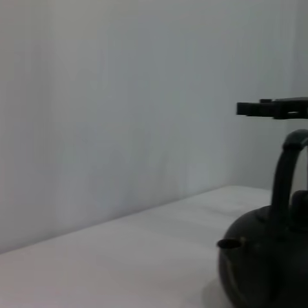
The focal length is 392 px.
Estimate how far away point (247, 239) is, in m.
0.306
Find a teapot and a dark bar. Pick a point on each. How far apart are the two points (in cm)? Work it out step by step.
Teapot: pixel (283, 256), depth: about 29.1 cm
Dark bar: pixel (290, 109), depth: about 43.9 cm
Offset across the image: about 14.0 cm
Depth offset = 43.9 - 29.1 = 14.8 cm
Total distance = sqrt(offset across the image^2 + depth offset^2) = sqrt(14.0^2 + 14.8^2) = 20.4 cm
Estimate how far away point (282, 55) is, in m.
0.910
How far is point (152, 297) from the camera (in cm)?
37.9
